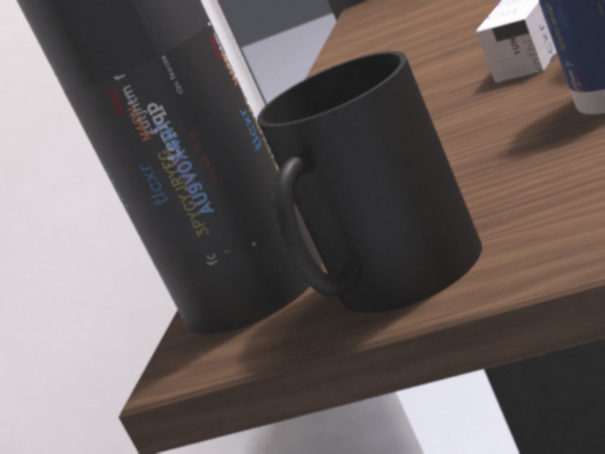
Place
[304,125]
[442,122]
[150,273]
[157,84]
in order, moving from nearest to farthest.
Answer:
1. [304,125]
2. [157,84]
3. [442,122]
4. [150,273]

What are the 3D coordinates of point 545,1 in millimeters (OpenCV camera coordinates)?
(144, -133, 694)

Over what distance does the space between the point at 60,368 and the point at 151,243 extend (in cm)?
22.0

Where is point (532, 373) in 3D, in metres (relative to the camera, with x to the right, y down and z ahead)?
(0.284, 0.180, 1.446)

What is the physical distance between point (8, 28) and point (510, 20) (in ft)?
1.237

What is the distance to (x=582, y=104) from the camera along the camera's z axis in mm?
718

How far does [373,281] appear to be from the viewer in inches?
23.08

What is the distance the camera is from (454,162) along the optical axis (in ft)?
2.424

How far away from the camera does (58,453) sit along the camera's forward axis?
31.18 inches

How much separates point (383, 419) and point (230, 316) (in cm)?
82.8

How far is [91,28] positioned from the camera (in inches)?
23.06

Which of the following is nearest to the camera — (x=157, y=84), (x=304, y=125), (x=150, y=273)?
(x=304, y=125)

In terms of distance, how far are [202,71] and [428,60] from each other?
15.61 inches

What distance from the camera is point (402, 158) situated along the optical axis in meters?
0.565

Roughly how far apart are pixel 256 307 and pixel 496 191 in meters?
0.153

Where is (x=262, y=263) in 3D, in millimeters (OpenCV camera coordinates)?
(-22, 20, 639)

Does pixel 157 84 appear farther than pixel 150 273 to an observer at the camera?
No

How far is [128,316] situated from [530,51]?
0.374m

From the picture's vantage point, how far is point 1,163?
0.831 m

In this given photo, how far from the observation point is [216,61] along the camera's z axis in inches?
24.41

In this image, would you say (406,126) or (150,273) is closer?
(406,126)

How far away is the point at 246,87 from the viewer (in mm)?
1336

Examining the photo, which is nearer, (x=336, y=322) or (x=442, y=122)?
(x=336, y=322)
